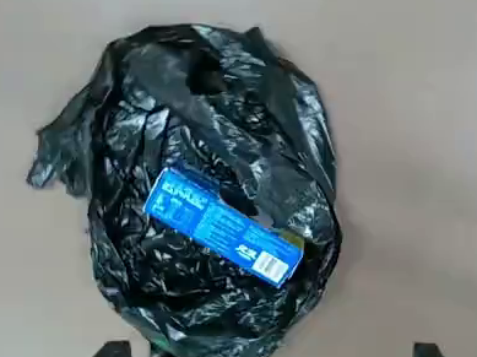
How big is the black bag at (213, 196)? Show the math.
True span ≈ 36.4 cm
Endpoints: (106, 49), (301, 316)
Apparent span = √((301 - 106)² + (316 - 49)²) = 331 px
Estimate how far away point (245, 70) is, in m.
0.461
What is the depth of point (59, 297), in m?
0.617
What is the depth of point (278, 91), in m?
0.468
